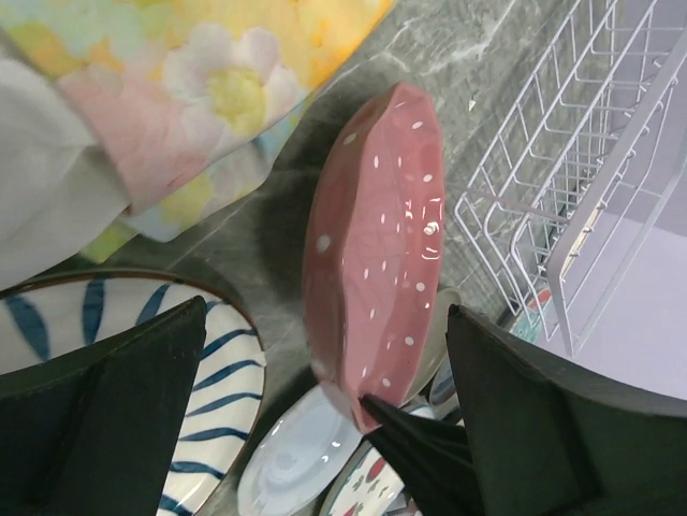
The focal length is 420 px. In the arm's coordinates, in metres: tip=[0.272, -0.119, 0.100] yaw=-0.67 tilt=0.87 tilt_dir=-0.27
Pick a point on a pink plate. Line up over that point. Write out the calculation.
Pink plate: at (376, 226)
Going straight down, the gripper lands at: (193, 226)
Offset right in the picture ≈ 0.079 m
Offset up in the picture ≈ -0.013 m
Picture right, in the arm's axes = (cos(yaw), sin(yaw)) = (cos(-0.67), sin(-0.67)) = (0.784, -0.621)
Picture up, in the arm's axes = (-sin(yaw), cos(yaw)) = (0.621, 0.784)
Move = offset right × picture right + offset up × picture up = 0.079 × (0.784, -0.621) + (-0.013) × (0.621, 0.784) = (0.054, -0.059) m
Target = tip + move = (0.272, -0.119) + (0.054, -0.059) = (0.326, -0.178) m
Length of the move = √(0.054² + (-0.059)²) = 0.080 m
Already lined up (within 0.02 m)? 0.080 ≥ 0.02, so no
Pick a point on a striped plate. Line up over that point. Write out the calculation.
Striped plate: at (50, 317)
Going straight down, the gripper lands at: (193, 226)
Offset right in the picture ≈ -0.068 m
Offset up in the picture ≈ -0.011 m
Picture right, in the arm's axes = (cos(yaw), sin(yaw)) = (cos(-0.67), sin(-0.67)) = (0.784, -0.621)
Picture up, in the arm's axes = (-sin(yaw), cos(yaw)) = (0.621, 0.784)
Move = offset right × picture right + offset up × picture up = -0.068 × (0.784, -0.621) + (-0.011) × (0.621, 0.784) = (-0.060, 0.034) m
Target = tip + move = (0.272, -0.119) + (-0.060, 0.034) = (0.212, -0.085) m
Length of the move = √((-0.060)² + 0.034²) = 0.069 m
Already lined up (within 0.02 m)? 0.069 ≥ 0.02, so no
